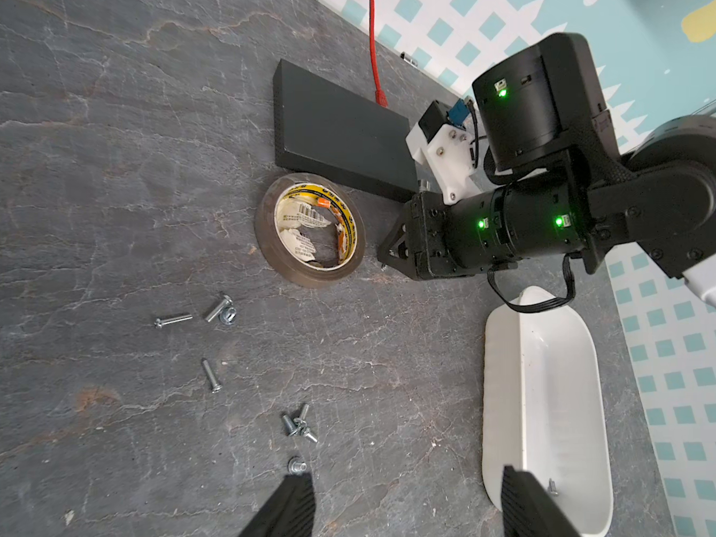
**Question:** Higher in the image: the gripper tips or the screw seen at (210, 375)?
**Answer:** the screw seen at (210, 375)

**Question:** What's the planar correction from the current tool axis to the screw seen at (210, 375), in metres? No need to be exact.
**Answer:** 0.14 m to the left, then 0.08 m down

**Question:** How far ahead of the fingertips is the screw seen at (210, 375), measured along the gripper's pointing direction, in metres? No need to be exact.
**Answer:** approximately 0.14 m

